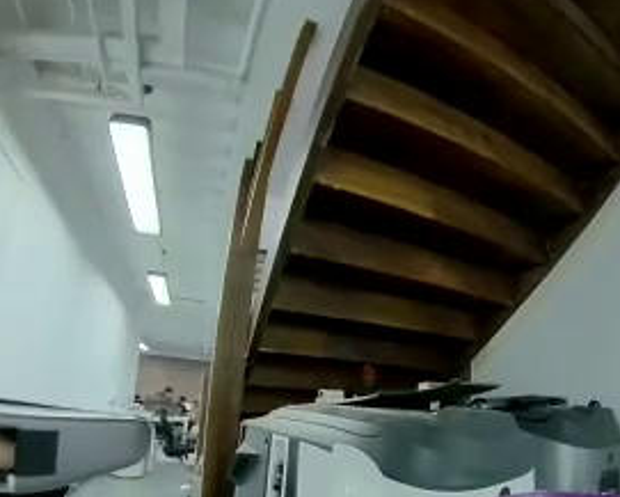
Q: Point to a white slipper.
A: No white slipper in view, so I can't say.
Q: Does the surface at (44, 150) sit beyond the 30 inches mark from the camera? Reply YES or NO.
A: YES.
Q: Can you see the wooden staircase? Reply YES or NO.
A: YES.
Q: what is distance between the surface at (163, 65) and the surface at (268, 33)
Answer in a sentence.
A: They're about 17.6 inches apart.
